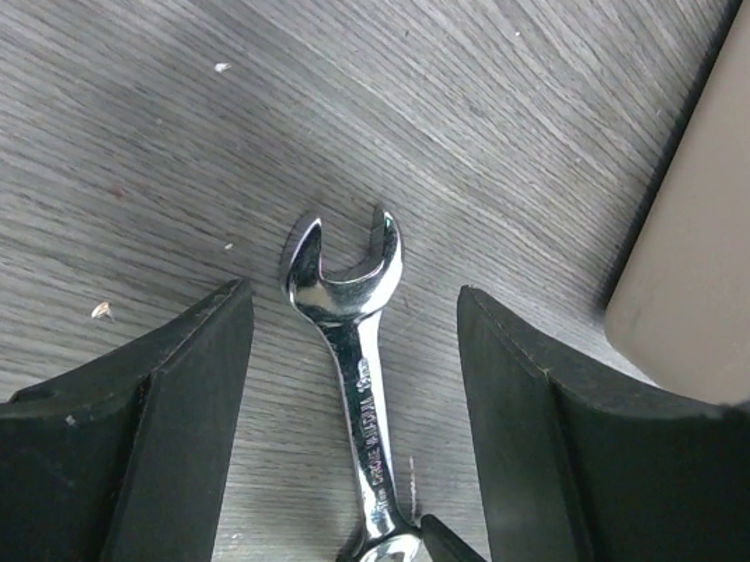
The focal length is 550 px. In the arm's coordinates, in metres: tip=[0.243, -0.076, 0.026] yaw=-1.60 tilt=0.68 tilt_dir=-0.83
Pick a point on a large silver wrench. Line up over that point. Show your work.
Large silver wrench: pixel (342, 303)
Spot straight below the gripper: (330, 274)
Error right in the picture ~ 0.004 m
Error up in the picture ~ -0.010 m
Picture right, in the arm's axes = (cos(yaw), sin(yaw)) = (cos(-1.60), sin(-1.60)) = (-0.029, -1.000)
Picture up, in the arm's axes = (-sin(yaw), cos(yaw)) = (1.000, -0.029)
Move = error right * picture right + error up * picture up = 0.004 * (-0.029, -1.000) + (-0.010) * (1.000, -0.029) = (-0.010, -0.004) m
Target = tip + move = (0.243, -0.076) + (-0.010, -0.004) = (0.233, -0.080) m
Distance to move = sqrt((-0.010)**2 + (-0.004)**2) = 0.011 m
Lined up before the move (within 0.02 m)? 0.011 < 0.02, so yes
